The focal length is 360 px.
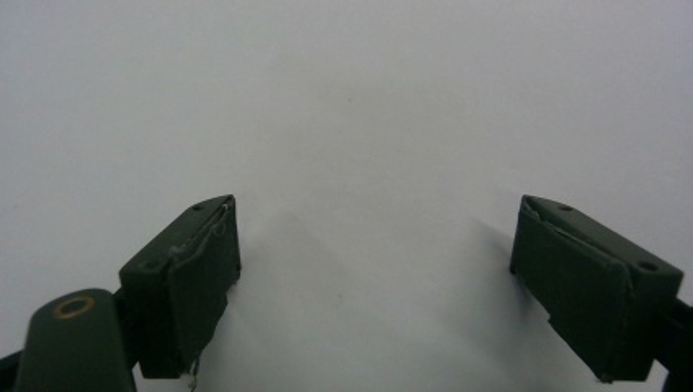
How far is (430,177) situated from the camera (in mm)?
119

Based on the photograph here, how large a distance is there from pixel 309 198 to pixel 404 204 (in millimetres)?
31

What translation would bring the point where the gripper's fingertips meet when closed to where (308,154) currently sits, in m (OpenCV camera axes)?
(-0.022, -0.021, 0.011)

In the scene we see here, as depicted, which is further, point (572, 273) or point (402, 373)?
point (402, 373)

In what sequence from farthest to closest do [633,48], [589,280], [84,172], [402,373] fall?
1. [633,48]
2. [84,172]
3. [402,373]
4. [589,280]

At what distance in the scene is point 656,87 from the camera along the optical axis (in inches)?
5.56

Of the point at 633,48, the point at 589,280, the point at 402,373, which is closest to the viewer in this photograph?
the point at 589,280

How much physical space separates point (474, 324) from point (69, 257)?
0.120m

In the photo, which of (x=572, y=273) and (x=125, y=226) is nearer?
(x=572, y=273)

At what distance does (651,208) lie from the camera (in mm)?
115

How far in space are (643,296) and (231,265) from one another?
0.267 ft

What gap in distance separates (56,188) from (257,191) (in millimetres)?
67

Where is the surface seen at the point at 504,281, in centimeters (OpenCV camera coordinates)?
(4.6, 2.5, 10.3)

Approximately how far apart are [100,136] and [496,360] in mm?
147

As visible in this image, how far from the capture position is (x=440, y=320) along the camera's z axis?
0.098m

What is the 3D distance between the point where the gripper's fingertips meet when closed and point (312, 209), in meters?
0.019

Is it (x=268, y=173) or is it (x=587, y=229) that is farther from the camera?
(x=268, y=173)

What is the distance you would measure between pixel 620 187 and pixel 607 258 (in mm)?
74

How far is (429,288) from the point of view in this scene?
102mm

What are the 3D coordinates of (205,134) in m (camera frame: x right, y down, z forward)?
(-0.050, -0.022, 0.127)

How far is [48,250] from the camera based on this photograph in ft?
0.350

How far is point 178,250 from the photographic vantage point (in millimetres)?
62

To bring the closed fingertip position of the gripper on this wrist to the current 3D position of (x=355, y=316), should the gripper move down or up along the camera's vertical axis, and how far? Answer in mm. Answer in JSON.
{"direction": "down", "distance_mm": 27}

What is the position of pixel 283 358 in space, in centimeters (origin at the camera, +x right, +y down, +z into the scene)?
(-1.6, 4.3, 9.3)

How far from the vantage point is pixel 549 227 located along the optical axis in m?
0.076

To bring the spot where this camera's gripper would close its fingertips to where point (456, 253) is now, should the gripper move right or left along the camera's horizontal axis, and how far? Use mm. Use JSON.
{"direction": "right", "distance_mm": 24}

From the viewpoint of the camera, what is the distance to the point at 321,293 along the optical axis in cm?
10.1
